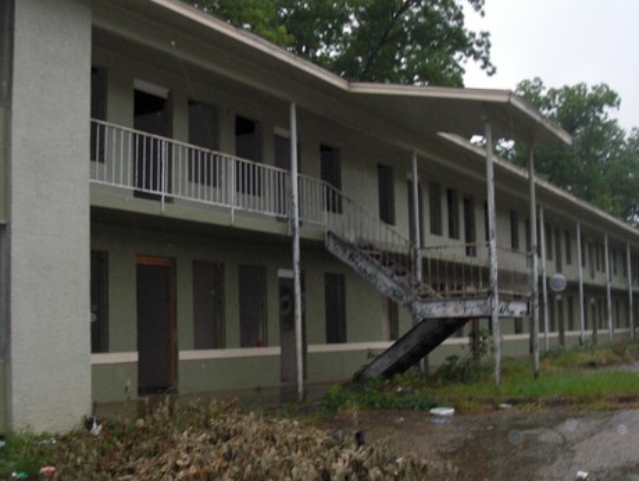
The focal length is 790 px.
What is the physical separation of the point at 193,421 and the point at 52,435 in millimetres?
2032

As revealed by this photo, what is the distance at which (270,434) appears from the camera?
7.96 m

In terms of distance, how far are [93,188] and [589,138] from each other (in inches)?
1965

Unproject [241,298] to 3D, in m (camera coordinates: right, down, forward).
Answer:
(-1.57, 1.16, 15.85)

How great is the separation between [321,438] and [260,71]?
795cm

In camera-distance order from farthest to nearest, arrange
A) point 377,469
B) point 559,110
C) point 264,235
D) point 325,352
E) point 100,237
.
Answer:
point 559,110 > point 325,352 > point 264,235 > point 100,237 > point 377,469

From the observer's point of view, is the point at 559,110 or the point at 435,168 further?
the point at 559,110

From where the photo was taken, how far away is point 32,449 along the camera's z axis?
838 cm

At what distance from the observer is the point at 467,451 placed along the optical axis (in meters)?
9.18

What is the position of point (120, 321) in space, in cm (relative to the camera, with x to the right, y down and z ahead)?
(-328, 134, 1293)

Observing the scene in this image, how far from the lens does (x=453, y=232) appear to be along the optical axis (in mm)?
24829

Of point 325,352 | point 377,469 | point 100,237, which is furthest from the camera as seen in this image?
point 325,352

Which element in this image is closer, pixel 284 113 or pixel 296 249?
pixel 296 249

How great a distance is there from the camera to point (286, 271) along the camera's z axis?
17.0 m

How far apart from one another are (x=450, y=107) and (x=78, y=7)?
7.80m

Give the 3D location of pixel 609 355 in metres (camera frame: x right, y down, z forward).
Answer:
(8.71, 3.46, 24.12)

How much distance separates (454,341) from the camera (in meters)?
24.0

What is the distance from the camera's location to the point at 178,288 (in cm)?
1423

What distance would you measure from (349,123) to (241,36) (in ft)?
16.1

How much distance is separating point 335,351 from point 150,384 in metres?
5.44

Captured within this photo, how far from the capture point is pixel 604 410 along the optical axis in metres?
12.3

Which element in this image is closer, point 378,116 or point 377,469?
point 377,469

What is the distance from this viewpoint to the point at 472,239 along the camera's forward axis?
87.7ft
